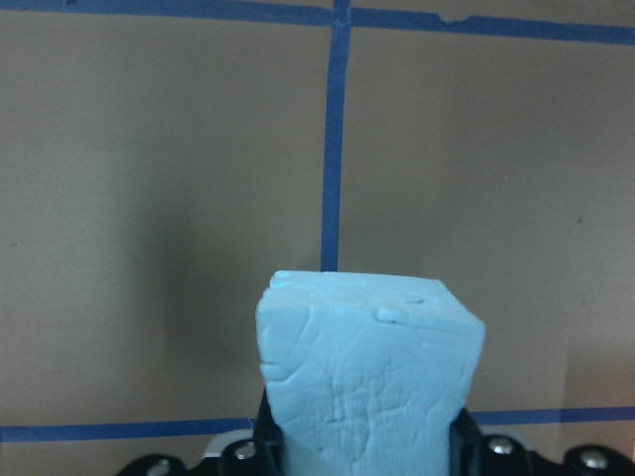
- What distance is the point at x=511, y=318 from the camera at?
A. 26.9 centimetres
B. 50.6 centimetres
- A. 26.9 centimetres
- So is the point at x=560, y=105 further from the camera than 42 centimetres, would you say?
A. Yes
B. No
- B. No
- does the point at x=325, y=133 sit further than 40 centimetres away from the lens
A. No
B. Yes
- A. No
